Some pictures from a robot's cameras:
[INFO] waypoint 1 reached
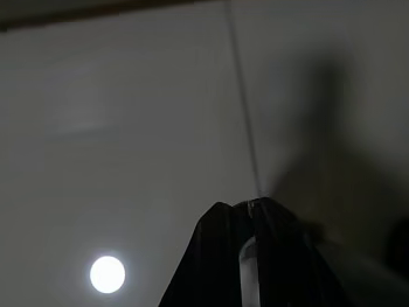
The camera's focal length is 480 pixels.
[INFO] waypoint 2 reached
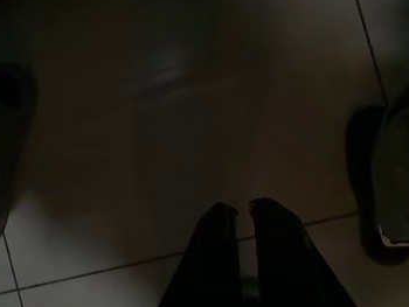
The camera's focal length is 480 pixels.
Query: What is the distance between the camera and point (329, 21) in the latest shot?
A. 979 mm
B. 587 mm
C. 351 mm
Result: B.
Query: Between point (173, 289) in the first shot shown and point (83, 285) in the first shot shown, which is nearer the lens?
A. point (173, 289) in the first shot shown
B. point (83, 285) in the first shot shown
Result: A.
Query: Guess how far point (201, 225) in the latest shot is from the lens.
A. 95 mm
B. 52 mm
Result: A.
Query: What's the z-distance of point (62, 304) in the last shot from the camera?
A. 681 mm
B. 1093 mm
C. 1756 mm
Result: A.
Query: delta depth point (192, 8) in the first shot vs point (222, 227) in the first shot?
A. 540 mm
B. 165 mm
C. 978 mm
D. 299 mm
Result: A.
